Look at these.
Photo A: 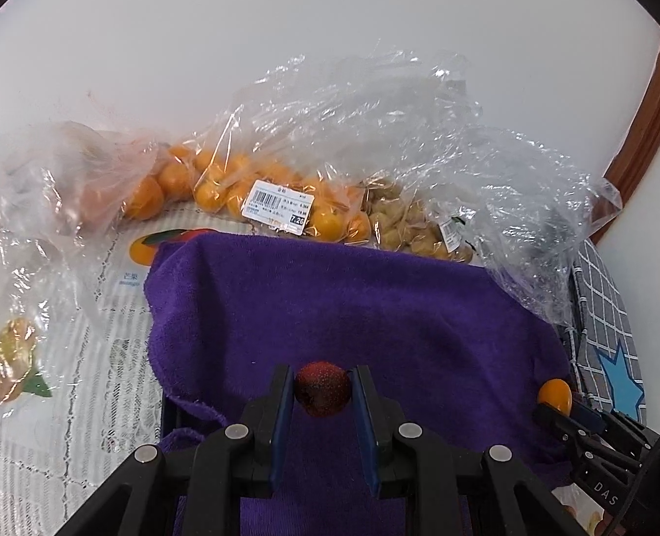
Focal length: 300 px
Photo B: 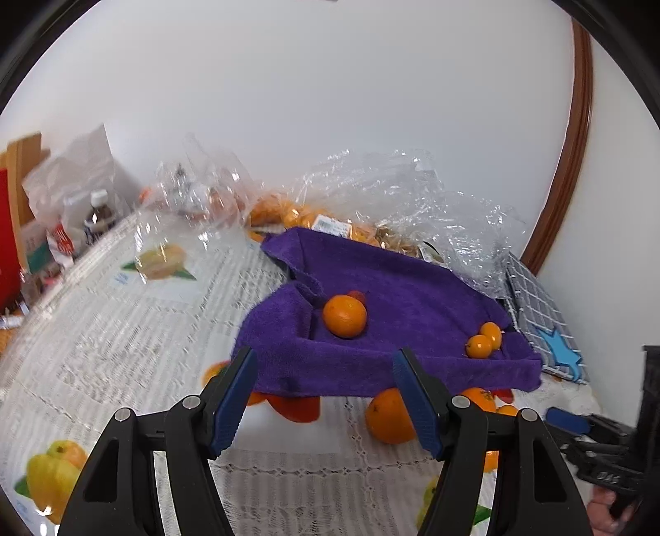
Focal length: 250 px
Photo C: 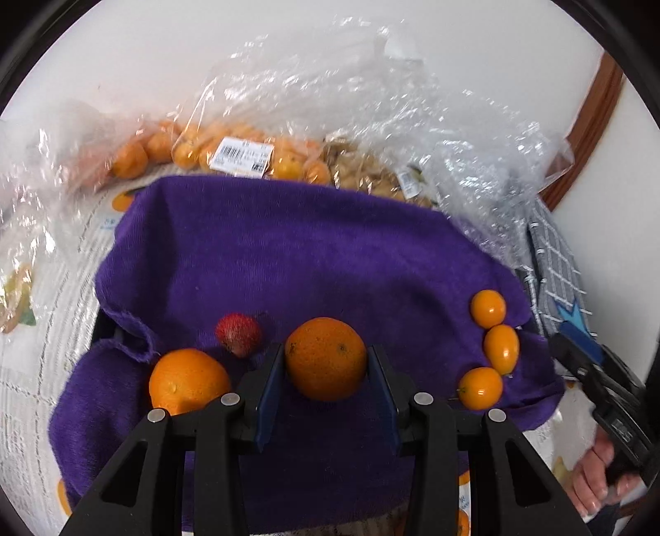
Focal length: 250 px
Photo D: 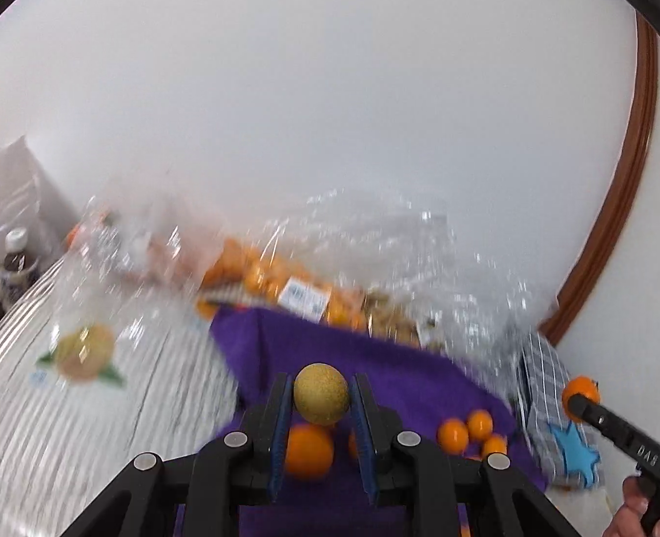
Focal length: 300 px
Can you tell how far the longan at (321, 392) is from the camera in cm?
Approx. 10.6 centimetres

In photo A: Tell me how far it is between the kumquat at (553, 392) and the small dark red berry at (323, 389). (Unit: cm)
Approx. 17.8 centimetres

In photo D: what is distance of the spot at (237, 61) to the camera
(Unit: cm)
Approx. 33.3 centimetres

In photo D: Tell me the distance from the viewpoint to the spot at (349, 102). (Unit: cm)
Approx. 38.5 centimetres

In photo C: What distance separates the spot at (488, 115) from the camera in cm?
Approx. 16.6 centimetres

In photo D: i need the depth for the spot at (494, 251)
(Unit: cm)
Approx. 53.1 centimetres

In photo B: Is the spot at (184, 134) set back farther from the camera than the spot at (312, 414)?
Yes

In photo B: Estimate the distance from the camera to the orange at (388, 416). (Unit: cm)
Approx. 14.5 centimetres

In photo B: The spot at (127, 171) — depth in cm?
Approx. 38.1 centimetres

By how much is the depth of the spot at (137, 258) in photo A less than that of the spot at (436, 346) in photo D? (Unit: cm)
21.1 centimetres

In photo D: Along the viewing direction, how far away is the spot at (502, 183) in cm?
Approx. 47.2 centimetres

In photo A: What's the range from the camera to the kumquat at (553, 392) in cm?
Approx. 15.9 centimetres

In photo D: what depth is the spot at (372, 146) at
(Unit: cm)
Approx. 41.9 centimetres

